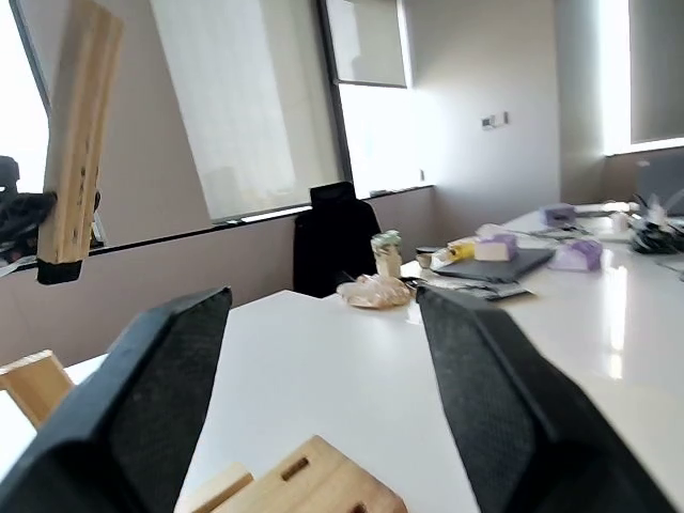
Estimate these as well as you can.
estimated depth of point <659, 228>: 82.2 centimeters
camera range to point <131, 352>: 6.4 centimeters
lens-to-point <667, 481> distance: 26.8 centimeters
